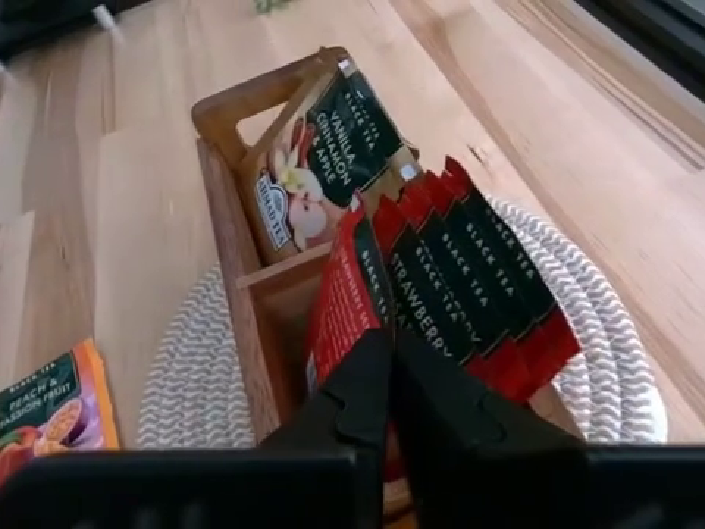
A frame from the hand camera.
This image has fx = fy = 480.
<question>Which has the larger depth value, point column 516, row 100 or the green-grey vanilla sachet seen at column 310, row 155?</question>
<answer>Point column 516, row 100.</answer>
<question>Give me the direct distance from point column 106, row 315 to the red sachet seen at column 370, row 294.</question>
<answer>17.4 centimeters.</answer>
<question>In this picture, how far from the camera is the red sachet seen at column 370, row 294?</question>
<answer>12.1 centimeters.</answer>
